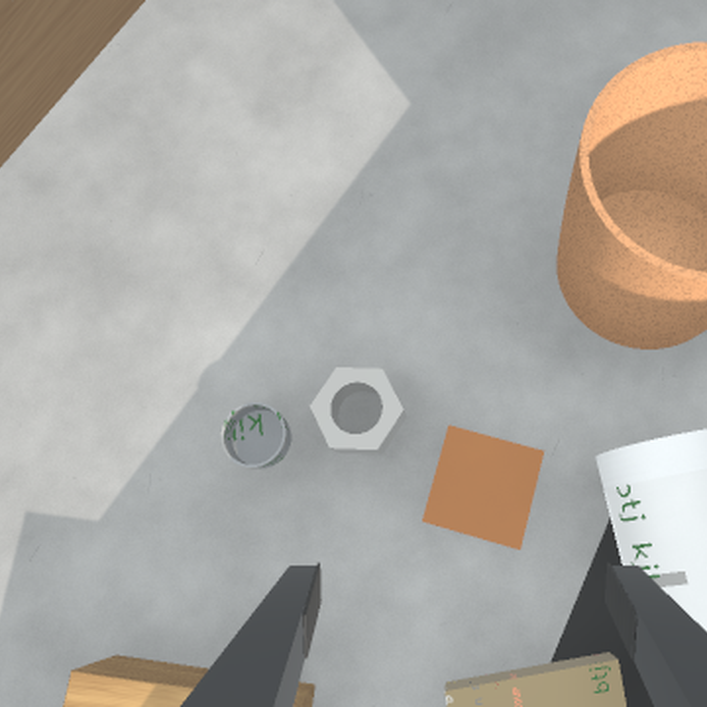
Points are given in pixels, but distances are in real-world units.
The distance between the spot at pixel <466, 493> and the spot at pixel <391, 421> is 5.0 cm.
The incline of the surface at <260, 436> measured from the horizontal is 0°.
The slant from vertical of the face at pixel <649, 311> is 2°.
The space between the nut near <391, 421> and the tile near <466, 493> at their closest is 2.1 cm.
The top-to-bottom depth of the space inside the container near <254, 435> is 1.1 cm.
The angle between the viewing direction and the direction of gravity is 17°.
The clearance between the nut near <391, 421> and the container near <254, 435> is 1.5 cm.
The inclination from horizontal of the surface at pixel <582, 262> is 88°.
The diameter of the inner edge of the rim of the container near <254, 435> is 2.9 cm.
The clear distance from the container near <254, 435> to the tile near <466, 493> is 7.2 cm.
